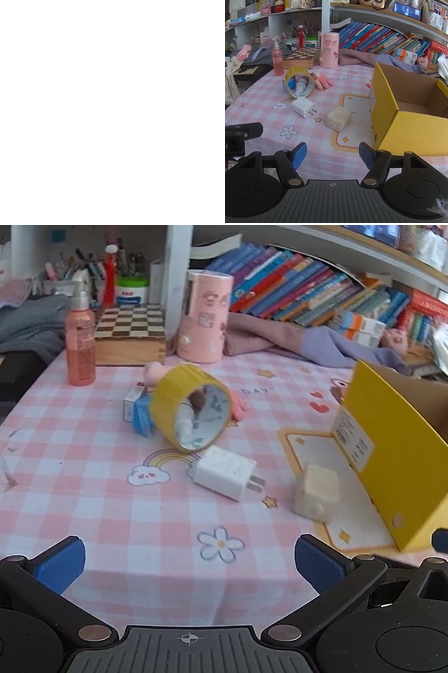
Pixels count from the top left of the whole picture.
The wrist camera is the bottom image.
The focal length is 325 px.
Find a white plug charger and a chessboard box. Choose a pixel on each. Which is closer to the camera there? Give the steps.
White plug charger: pixel (224, 473), depth ≈ 30.4 cm
Chessboard box: pixel (129, 334), depth ≈ 51.4 cm
Comparison: 30.4 < 51.4
Closer: white plug charger
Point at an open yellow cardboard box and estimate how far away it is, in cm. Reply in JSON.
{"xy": [419, 461], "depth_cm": 25.8}
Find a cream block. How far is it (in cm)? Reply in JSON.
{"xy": [315, 491], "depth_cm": 29.4}
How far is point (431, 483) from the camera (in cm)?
24.1
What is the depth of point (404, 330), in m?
0.712
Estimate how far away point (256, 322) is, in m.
0.646
